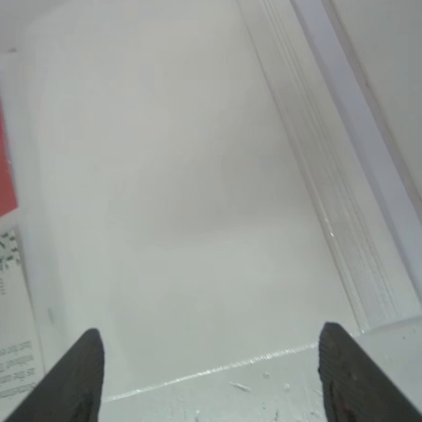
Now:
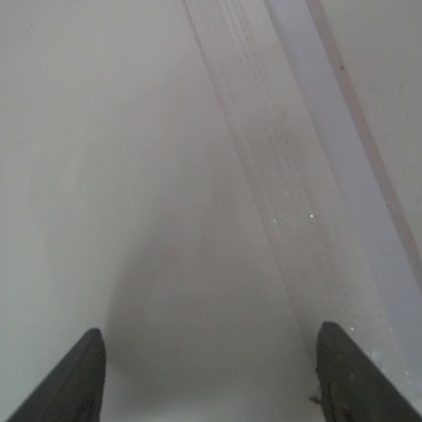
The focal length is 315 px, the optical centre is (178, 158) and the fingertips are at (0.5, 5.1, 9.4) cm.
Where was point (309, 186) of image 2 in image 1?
[342, 167]
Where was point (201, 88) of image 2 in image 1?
[266, 106]
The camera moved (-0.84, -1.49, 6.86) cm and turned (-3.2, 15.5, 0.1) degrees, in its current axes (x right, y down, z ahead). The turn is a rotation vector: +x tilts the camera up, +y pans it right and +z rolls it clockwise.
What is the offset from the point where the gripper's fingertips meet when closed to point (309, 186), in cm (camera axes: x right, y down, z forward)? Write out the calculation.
In image 1: (342, 167)
Lens distortion: small
With the camera's turn undone = (342, 167) rotated by (3.2, -15.5, -0.1) degrees = (245, 149)
Disparity in x = 245 - 309 = -64 px
Pixels from centre = 245 - 178 = 67 px
Depth = (focal length · move right - pixels from centre · move ahead) / disparity = (315 · (-0.84) - 67 · 6.86) / (-64) = (-264.6 - 459.62) / (-64) = -724.22 / (-64) = 11.3 cm
Right of the camera = (x - centre x) · depth / focal length = (309 - 178) · 11.3 / 315 = 4.7 cm
Down from the camera = (y - centre y) · depth / focal length = (186 - 158) · 11.3 / 315 = 1.0 cm
Offset = (right, down, depth) - fingertips = (4.7, 1.0, 11.3) - (0.5, 5.1, 9.4) = (4.2, -4.1, 1.9) cm
Between the fingers? no
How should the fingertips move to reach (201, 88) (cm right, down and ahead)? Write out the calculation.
In image 1: (266, 106)
Lens distortion: small
With the camera's turn undone = (266, 106) rotated by (3.2, -15.5, -0.1) degrees = (179, 90)
Disparity in x = 179 - 201 = -22 px
Pixels from centre = 179 - 178 = 1 px
Depth = (focal length · move right - pixels from centre · move ahead) / disparity = (315 · (-0.84) - 1 · 6.86) / (-22) = (-264.6 - 6.86) / (-22) = -271.46 / (-22) = 12.3 cm
Right of the camera ≈ 0.9 cm
Down from the camera ≈ -2.6 cm
Offset = (right, down, depth) - fingertips = (0.9, -2.6, 12.3) - (0.5, 5.1, 9.4) = (0.4, -7.7, 2.9) cm
Between the fingers? no
